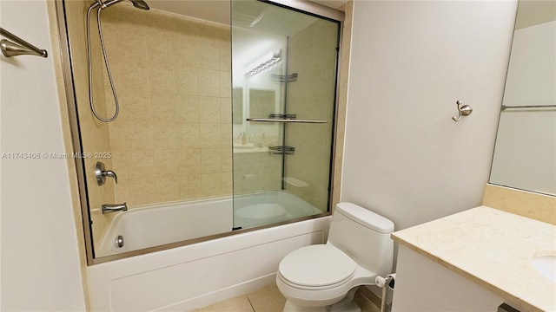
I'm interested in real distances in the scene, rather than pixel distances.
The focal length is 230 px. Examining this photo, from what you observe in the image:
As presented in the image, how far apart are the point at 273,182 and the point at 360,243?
889 mm

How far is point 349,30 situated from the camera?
1771 millimetres

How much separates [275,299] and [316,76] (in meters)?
1.79

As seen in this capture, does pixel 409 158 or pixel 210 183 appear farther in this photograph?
pixel 210 183

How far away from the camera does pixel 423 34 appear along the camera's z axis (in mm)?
1271

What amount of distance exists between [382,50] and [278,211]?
1.42 metres

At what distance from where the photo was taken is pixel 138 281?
137 centimetres

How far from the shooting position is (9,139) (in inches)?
28.1

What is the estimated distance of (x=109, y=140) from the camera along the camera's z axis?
1.91 meters

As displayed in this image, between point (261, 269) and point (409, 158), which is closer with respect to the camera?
point (409, 158)

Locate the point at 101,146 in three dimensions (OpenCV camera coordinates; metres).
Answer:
(-1.28, -0.07, 1.66)

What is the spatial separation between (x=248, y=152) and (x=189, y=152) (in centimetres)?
70

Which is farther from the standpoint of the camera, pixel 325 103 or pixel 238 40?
pixel 325 103

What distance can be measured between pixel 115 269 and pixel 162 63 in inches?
63.8

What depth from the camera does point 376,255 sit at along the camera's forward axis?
1352 mm

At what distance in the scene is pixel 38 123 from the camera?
0.88 m

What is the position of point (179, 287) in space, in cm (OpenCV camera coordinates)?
(-64, 85, 148)

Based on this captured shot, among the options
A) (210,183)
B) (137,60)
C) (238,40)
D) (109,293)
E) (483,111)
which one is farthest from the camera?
(210,183)

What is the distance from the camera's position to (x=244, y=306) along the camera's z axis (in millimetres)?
1602

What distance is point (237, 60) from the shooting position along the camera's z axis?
5.40 feet

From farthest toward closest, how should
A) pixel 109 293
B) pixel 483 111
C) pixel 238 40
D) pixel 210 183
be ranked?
1. pixel 210 183
2. pixel 238 40
3. pixel 109 293
4. pixel 483 111

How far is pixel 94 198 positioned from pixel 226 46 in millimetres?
1695

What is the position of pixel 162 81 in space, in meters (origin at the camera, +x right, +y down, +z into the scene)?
(-1.02, -0.66, 2.03)
